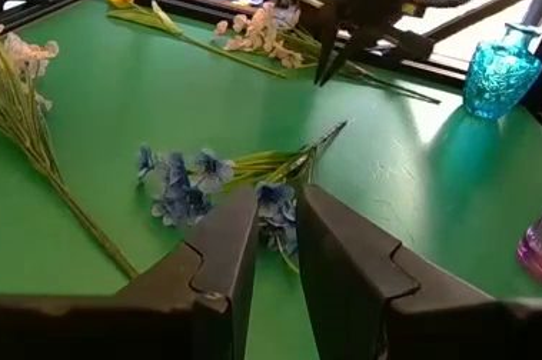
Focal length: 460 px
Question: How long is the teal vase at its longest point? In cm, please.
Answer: around 13.7 cm

